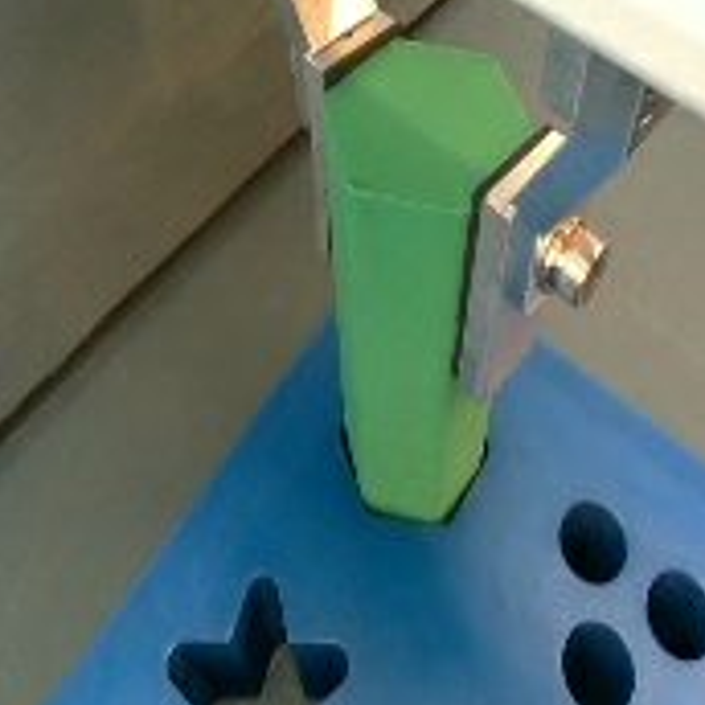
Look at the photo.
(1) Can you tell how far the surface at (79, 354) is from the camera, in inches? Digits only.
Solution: 10.6
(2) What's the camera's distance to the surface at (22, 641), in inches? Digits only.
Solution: 8.5
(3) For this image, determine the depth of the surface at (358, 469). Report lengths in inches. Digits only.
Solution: 6.9
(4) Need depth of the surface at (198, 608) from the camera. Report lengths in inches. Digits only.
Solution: 6.8
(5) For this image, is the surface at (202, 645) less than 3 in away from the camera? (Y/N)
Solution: N
